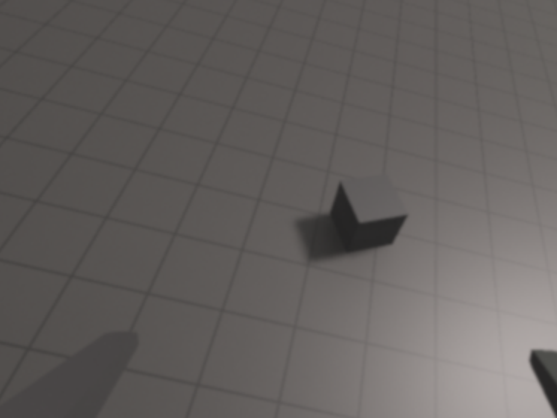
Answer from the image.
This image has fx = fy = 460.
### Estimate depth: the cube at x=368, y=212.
220 mm

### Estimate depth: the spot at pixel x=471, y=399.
196 mm

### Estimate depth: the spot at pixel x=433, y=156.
291 mm

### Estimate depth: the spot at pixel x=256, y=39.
345 mm

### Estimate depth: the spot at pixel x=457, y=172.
284 mm

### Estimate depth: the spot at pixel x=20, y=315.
202 mm

